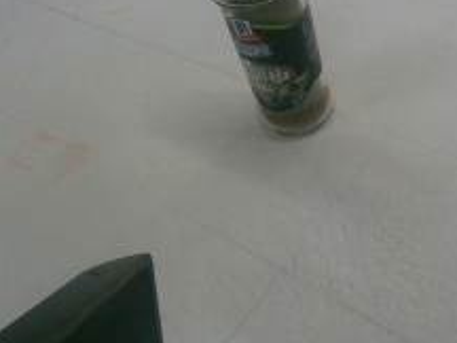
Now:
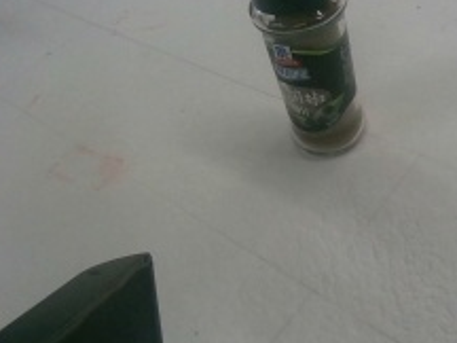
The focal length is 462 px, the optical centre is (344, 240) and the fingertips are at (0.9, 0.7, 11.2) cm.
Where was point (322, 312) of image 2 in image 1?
[291, 291]
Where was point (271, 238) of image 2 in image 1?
[239, 220]
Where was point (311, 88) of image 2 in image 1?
[274, 64]
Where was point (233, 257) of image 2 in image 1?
[201, 240]
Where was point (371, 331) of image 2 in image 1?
[341, 308]
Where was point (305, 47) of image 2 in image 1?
[265, 21]
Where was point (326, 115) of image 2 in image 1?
[292, 93]
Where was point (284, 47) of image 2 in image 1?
[244, 22]
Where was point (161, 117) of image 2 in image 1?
[125, 102]
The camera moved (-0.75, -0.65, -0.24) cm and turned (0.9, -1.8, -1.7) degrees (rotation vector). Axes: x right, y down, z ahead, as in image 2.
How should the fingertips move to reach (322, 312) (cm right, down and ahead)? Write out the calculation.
Same point in image 1: (291, 291)
Lens distortion: small
Corrected for the turn = (291, 291) rotated by (-0.9, 1.8, 1.7) degrees = (304, 297)
Shift in x = 304 - 322 = -18 px
Pixels from centre = 304 - 344 = -40 px
Depth = (focal length × move right - pixels from centre × move ahead) / shift = (462 × (-0.75) - (-40) × (-0.24)) / (-18) = (-346.5 - 9.6) / (-18) = -356.1 / (-18) = 19.8 cm
Right of the camera = (x - centre x) × depth / focal length = (322 - 344) × 19.8 / 462 = -0.9 cm
Down from the camera = (y - centre y) × depth / focal length = (312 - 240) × 19.8 / 462 = 3.1 cm
From the fingertips = (right, down, depth) - fingertips = (-0.9, 3.1, 19.8) - (0.9, 0.7, 11.2) = (-1.8, 2.4, 8.6) cm
Between the fingers? no
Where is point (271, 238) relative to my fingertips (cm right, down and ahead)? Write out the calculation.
Same point in image 1: (239, 220)
Lens distortion: small
Corrected for the turn = (239, 220) rotated by (-0.9, 1.8, 1.7) degrees = (255, 225)
Shift in x = 255 - 271 = -16 px
Pixels from centre = 255 - 344 = -89 px
Depth = (focal length × move right - pixels from centre × move ahead) / shift = (462 × (-0.75) - (-89) × (-0.24)) / (-16) = (-346.5 - 21.36) / (-16) = -367.86 / (-16) = 23.0 cm
Right of the camera = (x - centre x) × depth / focal length = (271 - 344) × 23.0 / 462 = -3.6 cm
Down from the camera = (y - centre y) × depth / focal length = (238 - 240) × 23.0 / 462 = -0.1 cm
From the fingertips = (right, down, depth) - fingertips = (-3.6, -0.1, 23.0) - (0.9, 0.7, 11.2) = (-4.5, -0.8, 11.8) cm
Between the fingers? no
